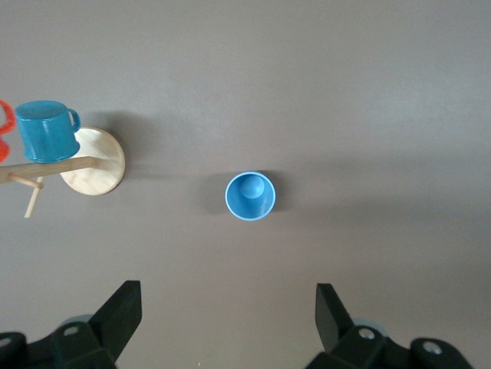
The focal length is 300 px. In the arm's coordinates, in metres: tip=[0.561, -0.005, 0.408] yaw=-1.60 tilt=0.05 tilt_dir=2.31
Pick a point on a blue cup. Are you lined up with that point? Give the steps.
Blue cup: at (47, 130)
Going straight down, the gripper lands at: (250, 193)
Offset right in the image ≈ -0.278 m
Offset up in the image ≈ 0.116 m
Image right, in the arm's axes = (cos(yaw), sin(yaw)) = (cos(-1.60), sin(-1.60)) = (-0.029, -1.000)
Image up, in the arm's axes = (-sin(yaw), cos(yaw)) = (1.000, -0.029)
Move = offset right × image right + offset up × image up = -0.278 × (-0.029, -1.000) + 0.116 × (1.000, -0.029) = (0.124, 0.275) m
Target = tip + move = (0.561, -0.005) + (0.124, 0.275) = (0.685, 0.270) m
Length of the move = √(0.124² + 0.275²) = 0.302 m
Lined up (within 0.02 m)? 0.302 ≥ 0.02, so no
